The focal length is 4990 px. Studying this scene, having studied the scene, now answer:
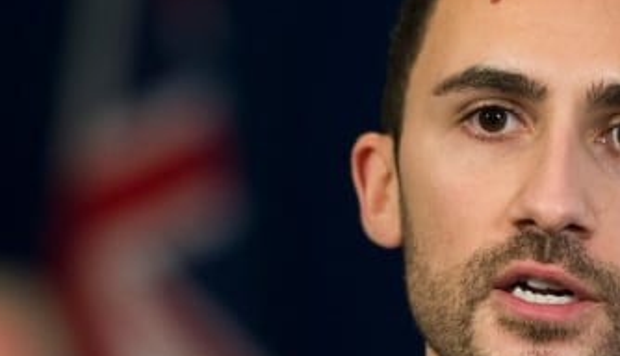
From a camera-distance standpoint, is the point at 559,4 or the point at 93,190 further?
the point at 93,190

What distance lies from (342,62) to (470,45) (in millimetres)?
4136

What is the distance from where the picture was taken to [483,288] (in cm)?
472

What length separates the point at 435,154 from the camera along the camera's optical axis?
4898 mm

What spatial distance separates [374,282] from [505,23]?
4.20 metres

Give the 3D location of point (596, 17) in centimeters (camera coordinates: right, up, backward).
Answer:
(28, 16, -483)

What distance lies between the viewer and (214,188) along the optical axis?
9.20 metres

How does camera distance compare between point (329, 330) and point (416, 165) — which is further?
point (329, 330)

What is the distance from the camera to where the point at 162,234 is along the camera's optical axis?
934 centimetres

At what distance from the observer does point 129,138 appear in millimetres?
9193

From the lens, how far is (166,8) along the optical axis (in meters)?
9.21

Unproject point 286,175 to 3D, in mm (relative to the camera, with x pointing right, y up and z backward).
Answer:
(-42, 5, -9099)

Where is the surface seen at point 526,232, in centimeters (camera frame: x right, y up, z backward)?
(20, -5, -466)

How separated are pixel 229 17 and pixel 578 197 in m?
4.48

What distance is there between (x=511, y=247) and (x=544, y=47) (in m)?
0.23

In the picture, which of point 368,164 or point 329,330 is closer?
point 368,164

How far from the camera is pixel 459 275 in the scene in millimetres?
4771

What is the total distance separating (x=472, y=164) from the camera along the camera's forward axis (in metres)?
4.81

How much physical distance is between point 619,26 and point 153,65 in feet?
14.6

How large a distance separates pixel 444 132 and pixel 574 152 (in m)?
0.22

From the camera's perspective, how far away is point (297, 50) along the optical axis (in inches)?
356
